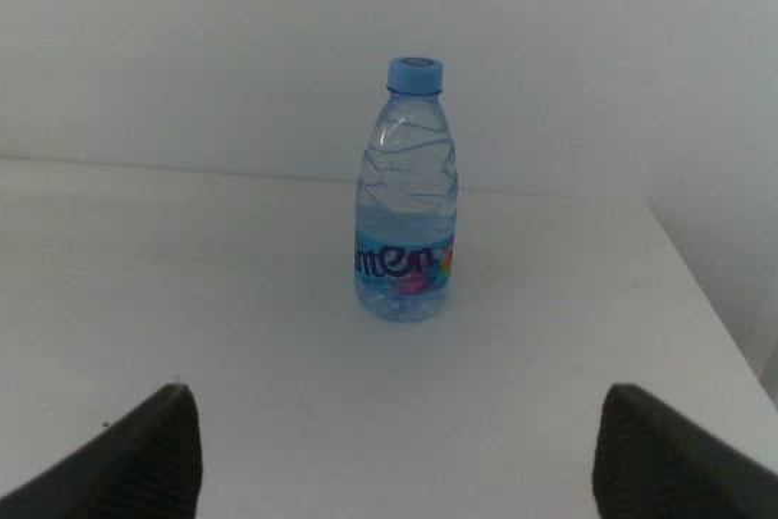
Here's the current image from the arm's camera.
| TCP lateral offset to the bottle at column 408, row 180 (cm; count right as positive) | +2 |
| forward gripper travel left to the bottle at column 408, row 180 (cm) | 28 |
